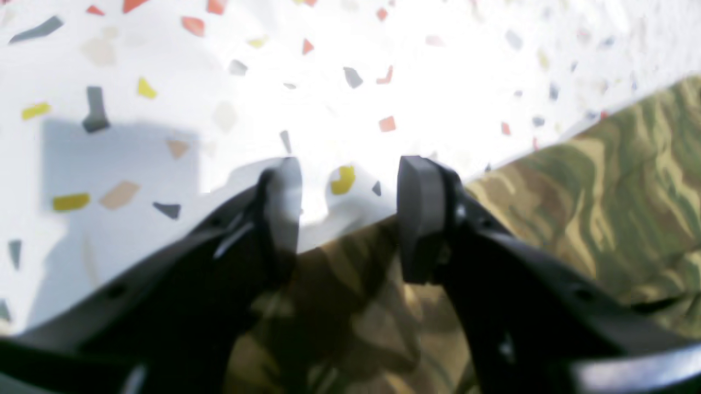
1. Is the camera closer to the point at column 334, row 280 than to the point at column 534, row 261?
no
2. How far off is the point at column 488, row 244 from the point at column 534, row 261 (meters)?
0.012
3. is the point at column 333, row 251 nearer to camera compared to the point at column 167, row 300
no
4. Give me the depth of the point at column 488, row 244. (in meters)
0.075
